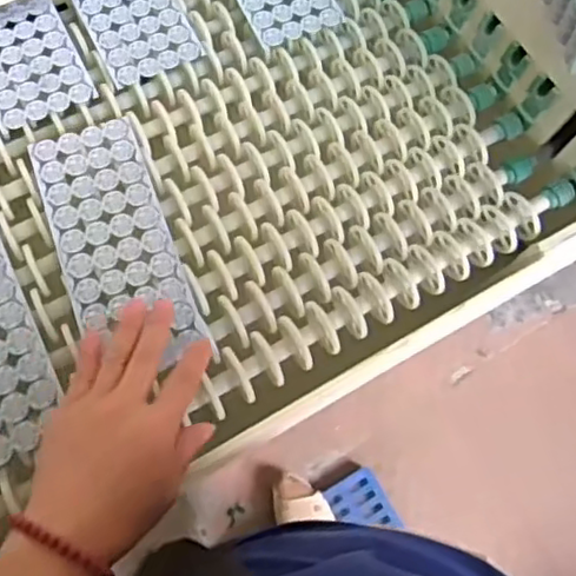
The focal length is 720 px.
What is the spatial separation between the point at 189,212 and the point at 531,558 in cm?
118.0

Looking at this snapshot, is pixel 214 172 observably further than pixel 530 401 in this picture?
No

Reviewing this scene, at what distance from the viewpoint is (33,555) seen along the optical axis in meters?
0.393

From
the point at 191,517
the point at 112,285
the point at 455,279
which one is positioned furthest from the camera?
the point at 191,517

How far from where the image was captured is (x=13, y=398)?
19.49 inches

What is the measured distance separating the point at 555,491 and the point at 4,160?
4.365ft

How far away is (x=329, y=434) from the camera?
1.451 meters

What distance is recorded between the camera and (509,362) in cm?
156.0

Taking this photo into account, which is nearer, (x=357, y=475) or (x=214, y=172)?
(x=214, y=172)

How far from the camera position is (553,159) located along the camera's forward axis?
62.8cm

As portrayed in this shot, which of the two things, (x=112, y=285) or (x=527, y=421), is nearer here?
(x=112, y=285)

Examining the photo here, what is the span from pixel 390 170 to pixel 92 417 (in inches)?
12.49

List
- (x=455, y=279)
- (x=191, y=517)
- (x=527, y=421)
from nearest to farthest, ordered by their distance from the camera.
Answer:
(x=455, y=279)
(x=191, y=517)
(x=527, y=421)

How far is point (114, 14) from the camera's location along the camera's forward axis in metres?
0.592

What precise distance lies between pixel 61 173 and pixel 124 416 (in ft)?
0.692

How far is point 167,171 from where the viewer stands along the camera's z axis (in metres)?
0.572

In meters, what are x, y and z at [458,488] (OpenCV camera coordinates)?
(0.313, 0.360, 1.460)

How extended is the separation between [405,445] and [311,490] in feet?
0.681

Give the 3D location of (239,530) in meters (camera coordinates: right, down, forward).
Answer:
(-0.093, 0.426, 1.397)

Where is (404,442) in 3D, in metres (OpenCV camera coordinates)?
(0.214, 0.277, 1.442)

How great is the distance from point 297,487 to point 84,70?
0.968 meters

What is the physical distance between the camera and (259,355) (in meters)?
0.543

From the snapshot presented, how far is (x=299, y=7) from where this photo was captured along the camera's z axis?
0.616 metres
